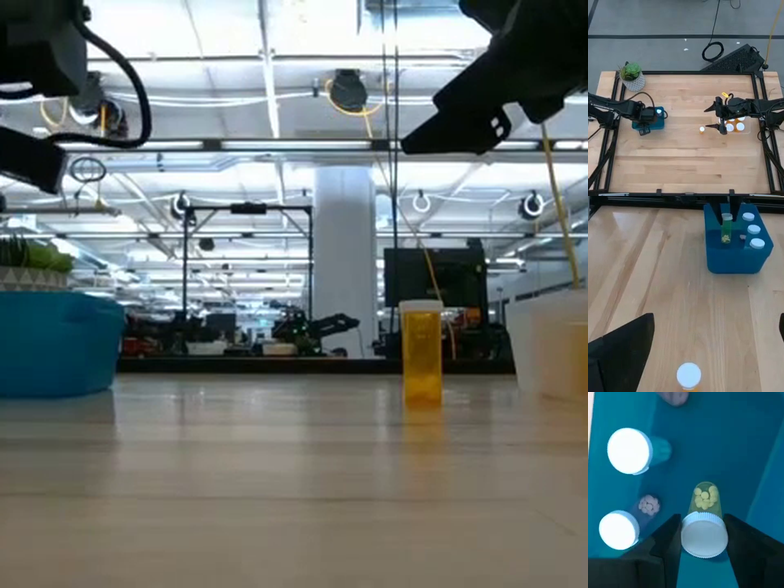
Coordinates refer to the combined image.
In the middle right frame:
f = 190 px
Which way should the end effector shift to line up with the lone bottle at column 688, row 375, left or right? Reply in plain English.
Going by the photo, left.
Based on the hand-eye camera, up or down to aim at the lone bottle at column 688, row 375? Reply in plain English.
Needs to go down.
